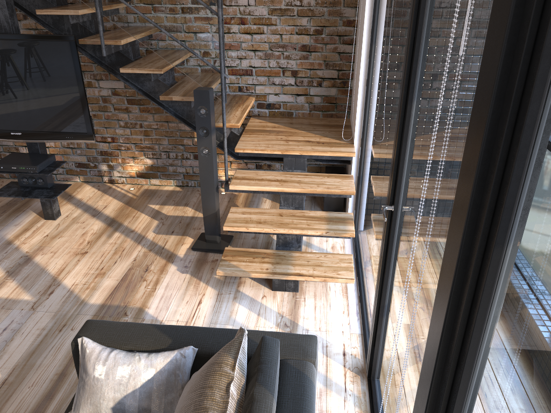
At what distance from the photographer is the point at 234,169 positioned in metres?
4.57

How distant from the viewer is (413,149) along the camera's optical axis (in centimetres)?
176

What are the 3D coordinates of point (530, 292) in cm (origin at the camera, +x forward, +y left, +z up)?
(76, -41, -13)

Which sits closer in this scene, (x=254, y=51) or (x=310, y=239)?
(x=310, y=239)

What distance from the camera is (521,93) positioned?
30.7 inches

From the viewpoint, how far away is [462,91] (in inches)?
46.6

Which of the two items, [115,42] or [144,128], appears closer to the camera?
[115,42]

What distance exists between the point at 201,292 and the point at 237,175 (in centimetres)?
92

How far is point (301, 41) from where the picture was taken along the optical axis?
13.0 feet

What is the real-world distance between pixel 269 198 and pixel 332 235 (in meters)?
1.42

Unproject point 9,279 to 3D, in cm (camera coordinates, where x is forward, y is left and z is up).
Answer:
(328, 183, -45)

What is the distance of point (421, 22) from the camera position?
5.52 feet

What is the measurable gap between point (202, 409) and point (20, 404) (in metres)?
1.38

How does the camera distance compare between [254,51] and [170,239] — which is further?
[254,51]

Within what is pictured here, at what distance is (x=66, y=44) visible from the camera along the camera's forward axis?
322cm

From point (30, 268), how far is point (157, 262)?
2.92ft

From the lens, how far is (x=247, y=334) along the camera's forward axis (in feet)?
6.41

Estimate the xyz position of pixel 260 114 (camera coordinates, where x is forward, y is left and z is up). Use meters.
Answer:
(4.30, 0.13, 0.89)

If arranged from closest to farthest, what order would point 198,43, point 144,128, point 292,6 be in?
point 198,43, point 292,6, point 144,128

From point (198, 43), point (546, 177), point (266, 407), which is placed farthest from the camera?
point (198, 43)

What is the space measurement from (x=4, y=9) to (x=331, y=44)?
2.43 meters

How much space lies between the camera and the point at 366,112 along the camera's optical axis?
3.44 m

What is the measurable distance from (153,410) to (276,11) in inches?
127
